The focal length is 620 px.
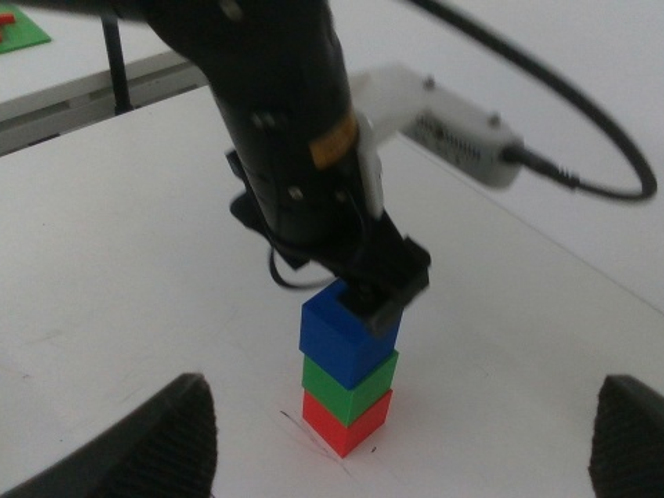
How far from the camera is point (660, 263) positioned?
62.8 centimetres

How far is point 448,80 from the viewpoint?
725 mm

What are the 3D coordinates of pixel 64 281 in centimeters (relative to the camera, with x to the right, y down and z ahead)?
(-25.3, 3.1, 60.8)

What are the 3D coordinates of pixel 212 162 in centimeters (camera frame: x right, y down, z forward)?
(-14.3, -10.3, 75.7)

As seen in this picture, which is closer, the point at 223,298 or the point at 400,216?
the point at 223,298

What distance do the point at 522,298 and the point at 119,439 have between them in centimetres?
60.2

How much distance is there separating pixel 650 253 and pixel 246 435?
1.445 feet

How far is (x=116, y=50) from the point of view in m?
0.831

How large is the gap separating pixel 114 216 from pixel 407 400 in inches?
14.38

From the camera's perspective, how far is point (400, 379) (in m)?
0.559

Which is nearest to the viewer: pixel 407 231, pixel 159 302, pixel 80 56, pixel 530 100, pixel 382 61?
pixel 159 302

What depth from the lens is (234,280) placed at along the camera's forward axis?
24.78 inches

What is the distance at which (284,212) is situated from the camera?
292mm

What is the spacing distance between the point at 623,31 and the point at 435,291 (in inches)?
11.78

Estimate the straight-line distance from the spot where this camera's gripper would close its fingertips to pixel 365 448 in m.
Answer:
0.411

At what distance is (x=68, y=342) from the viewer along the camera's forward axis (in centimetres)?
56.0

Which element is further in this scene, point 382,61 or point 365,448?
point 382,61

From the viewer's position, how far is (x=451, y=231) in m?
0.710

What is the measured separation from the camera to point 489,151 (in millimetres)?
306

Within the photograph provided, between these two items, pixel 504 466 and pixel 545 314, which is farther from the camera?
pixel 545 314

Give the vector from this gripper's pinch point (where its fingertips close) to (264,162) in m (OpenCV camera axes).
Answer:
(-0.042, -0.069, 0.144)

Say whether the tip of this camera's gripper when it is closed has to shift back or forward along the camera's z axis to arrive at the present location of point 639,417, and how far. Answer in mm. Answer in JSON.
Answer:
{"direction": "back", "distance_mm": 20}

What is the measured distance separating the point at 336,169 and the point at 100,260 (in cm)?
43.4

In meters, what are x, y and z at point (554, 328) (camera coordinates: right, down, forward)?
(0.224, 0.080, 0.619)

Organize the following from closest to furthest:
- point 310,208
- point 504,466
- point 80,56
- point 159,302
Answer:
point 310,208 → point 504,466 → point 159,302 → point 80,56

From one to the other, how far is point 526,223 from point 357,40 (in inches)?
12.55

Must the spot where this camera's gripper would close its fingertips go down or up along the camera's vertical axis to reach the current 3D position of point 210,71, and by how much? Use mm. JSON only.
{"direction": "up", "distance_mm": 95}
